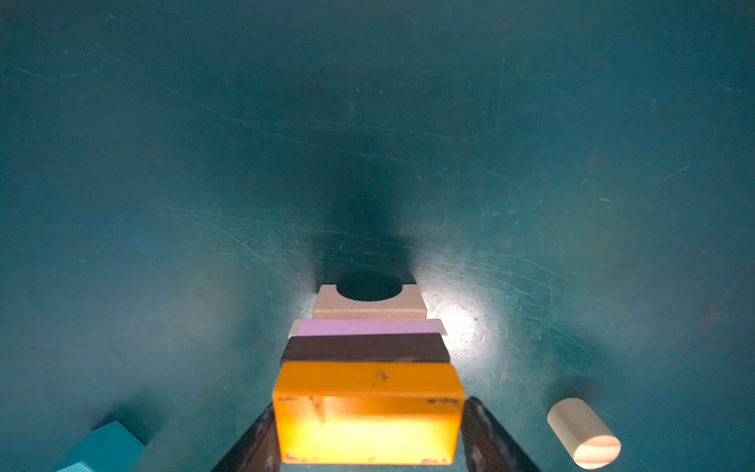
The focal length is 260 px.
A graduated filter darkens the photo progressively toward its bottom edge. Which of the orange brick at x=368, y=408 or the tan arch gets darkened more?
the orange brick

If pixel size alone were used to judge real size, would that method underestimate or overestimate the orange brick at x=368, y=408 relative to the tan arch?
overestimate

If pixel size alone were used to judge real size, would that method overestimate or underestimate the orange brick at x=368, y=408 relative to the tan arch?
overestimate

